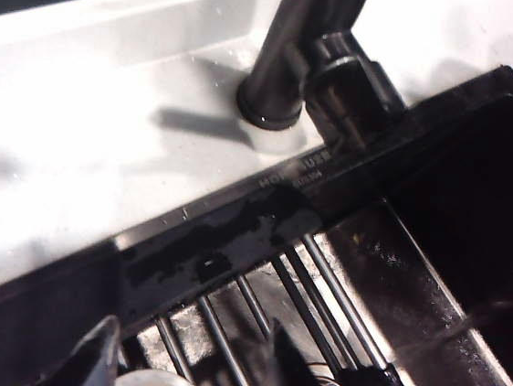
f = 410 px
<question>How far left/right must the TCP travel to sit in line with the rack at 298,294, in mm? Use signs: + is right.</question>
<answer>56</answer>
<question>In the direction the gripper is pointing, how far off is the rack at 298,294, in mm?</question>
<answer>160</answer>
